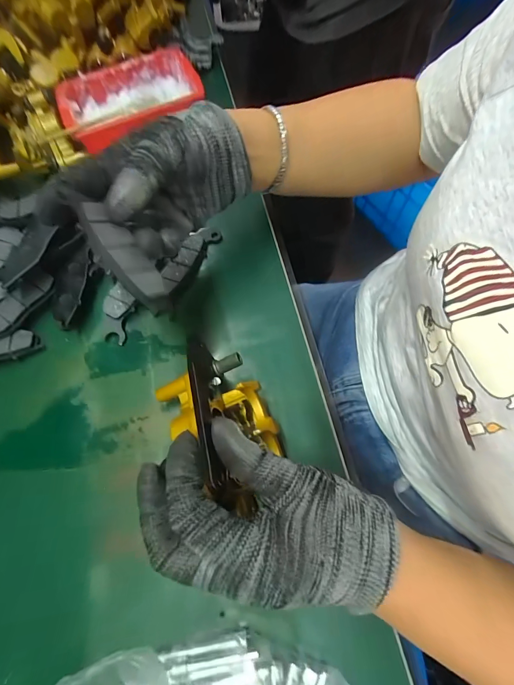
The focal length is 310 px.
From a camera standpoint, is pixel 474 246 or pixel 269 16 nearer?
pixel 474 246

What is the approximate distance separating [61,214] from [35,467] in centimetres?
19.5

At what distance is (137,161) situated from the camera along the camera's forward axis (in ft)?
0.634

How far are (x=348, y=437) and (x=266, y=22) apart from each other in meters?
0.606

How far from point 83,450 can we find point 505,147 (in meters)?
0.340

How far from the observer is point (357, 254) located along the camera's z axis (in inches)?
31.62

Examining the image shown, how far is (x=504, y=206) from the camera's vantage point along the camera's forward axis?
16.2cm

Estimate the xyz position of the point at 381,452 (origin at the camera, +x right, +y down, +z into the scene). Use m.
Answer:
(0.116, 0.103, 0.295)

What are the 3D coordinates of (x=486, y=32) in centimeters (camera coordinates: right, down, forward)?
(15.8, -21.3, 21.7)

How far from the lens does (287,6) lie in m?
0.430

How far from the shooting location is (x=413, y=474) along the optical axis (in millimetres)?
273

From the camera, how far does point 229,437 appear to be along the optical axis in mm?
181

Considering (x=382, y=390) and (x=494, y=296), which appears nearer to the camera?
(x=494, y=296)

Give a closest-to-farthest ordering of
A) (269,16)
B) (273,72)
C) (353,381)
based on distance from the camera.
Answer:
1. (353,381)
2. (269,16)
3. (273,72)

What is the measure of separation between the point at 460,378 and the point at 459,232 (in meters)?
0.083

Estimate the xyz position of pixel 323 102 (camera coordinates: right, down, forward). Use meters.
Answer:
(0.059, -0.212, 0.278)

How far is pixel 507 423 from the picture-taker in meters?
0.148

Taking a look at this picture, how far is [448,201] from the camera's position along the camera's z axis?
7.45 inches

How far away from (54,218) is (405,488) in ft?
1.133

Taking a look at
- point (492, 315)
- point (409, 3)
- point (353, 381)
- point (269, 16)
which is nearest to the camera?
point (492, 315)

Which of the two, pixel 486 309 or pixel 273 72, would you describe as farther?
pixel 273 72

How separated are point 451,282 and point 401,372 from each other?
100mm

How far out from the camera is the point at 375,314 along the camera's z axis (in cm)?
31.7
